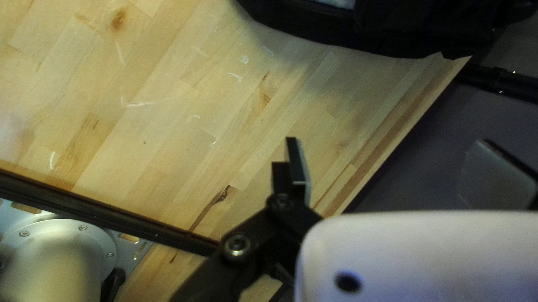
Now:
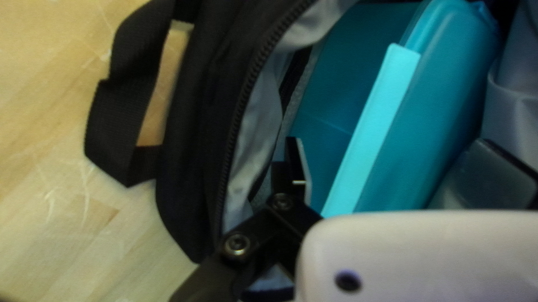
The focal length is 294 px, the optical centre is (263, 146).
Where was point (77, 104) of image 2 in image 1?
out of view
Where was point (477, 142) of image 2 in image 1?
on the gripper
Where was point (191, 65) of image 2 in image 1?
out of view
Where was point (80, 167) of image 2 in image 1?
out of view
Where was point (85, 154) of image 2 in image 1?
out of view
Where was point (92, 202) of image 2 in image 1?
out of view
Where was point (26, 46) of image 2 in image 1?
out of view
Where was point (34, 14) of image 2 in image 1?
out of view
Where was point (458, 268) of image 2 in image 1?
on the gripper
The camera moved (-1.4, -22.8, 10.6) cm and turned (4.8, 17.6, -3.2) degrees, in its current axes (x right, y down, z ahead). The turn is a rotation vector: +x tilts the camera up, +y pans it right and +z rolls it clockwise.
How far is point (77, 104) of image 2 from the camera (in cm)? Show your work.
Match in image 1: out of view, so can't triangulate
Depth by eye ≈ 15.4 cm
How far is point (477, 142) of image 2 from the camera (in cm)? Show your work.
Match in image 1: it moves with the camera, so can't triangulate
Depth by eye ≈ 14.7 cm
